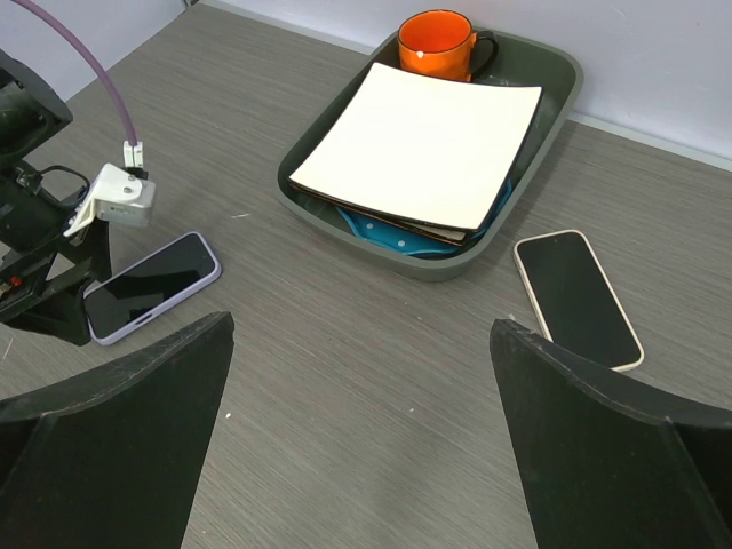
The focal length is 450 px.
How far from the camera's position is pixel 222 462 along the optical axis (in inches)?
15.75

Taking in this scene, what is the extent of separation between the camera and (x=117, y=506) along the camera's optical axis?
0.083m

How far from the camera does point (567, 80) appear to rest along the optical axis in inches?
20.29

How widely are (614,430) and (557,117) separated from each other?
1.546ft

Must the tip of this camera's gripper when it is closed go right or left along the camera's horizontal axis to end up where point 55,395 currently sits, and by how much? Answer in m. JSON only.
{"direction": "left", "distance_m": 0.054}

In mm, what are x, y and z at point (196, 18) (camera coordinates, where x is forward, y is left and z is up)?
(790, 306, 454)

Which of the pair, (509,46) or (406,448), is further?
(509,46)

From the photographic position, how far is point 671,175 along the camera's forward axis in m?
0.494

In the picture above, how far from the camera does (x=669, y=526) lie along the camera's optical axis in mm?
65

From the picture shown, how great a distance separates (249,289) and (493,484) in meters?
0.305

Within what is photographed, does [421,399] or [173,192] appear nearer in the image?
[421,399]

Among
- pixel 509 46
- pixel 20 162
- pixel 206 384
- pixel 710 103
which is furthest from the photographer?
pixel 509 46

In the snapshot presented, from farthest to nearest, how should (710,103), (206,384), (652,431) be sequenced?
1. (710,103)
2. (206,384)
3. (652,431)

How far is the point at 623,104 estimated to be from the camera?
0.540 metres

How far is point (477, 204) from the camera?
42.1 centimetres

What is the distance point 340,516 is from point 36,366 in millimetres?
363

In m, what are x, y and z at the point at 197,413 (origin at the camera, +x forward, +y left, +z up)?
(0.120, 0.046, -0.038)

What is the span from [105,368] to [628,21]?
1.902ft

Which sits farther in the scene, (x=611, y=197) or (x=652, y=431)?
(x=611, y=197)

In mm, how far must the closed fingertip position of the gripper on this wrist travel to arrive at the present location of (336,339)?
302

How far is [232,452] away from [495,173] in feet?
1.185

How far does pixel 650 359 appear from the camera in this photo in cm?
39.8

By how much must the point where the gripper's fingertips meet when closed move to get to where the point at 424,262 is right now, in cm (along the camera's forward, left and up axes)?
(26.0, -5.5, 2.8)

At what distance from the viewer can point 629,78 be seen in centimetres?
51.3

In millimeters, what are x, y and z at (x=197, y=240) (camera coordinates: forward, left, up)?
(520, 198, 38)

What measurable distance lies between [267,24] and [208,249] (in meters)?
0.460

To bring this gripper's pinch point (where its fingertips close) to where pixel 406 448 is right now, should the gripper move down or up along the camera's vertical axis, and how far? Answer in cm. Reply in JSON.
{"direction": "down", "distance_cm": 13.4}
